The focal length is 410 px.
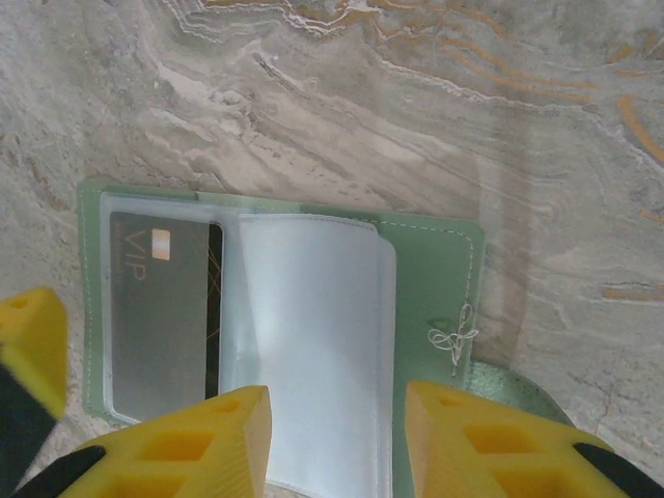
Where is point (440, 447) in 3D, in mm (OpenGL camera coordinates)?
(18, -32, -66)

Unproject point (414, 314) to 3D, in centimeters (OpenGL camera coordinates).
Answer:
(2.5, -2.1, -12.8)

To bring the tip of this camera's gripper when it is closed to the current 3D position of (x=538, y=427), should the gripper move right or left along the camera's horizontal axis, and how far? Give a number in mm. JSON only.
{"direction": "right", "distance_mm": 34}

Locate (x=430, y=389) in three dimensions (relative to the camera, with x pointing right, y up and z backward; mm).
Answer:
(20, -30, -85)

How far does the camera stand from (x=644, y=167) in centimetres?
10.1

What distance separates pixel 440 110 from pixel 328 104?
36mm

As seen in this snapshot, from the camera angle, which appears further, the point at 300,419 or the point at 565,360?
the point at 300,419

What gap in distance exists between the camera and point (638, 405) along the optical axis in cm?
10.7

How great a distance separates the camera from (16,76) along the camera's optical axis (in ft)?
0.610

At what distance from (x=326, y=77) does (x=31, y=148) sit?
0.493 ft

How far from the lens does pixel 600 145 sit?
10.4cm

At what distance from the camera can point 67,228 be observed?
0.604 ft

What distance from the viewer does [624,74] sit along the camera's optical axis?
101 millimetres

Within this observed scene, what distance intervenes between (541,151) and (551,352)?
0.056 meters

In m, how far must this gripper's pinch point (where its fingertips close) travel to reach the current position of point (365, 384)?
0.039

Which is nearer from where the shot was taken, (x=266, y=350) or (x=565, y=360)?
(x=565, y=360)

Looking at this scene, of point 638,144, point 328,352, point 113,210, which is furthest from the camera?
point 113,210

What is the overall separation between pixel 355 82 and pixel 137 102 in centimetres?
9.2

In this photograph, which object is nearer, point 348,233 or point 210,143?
point 348,233

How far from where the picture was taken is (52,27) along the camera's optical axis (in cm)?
17.4

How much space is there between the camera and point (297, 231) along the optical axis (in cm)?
13.1

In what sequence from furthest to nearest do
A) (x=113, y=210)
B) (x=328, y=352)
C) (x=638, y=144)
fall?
(x=113, y=210), (x=328, y=352), (x=638, y=144)

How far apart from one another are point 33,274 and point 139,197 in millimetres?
87

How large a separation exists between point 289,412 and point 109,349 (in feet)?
0.313

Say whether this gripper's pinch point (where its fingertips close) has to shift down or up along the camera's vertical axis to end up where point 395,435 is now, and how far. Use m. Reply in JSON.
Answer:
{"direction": "down", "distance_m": 0.026}

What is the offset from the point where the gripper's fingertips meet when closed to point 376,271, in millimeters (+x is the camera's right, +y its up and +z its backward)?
(12, 29, -32)

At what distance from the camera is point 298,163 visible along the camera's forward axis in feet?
0.451
